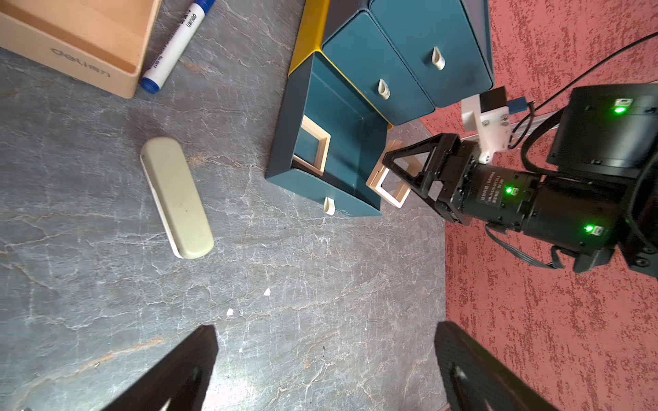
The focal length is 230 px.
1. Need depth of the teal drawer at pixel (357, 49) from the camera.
Around 28.6 centimetres
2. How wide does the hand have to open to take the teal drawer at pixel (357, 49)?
Around 6.7 centimetres
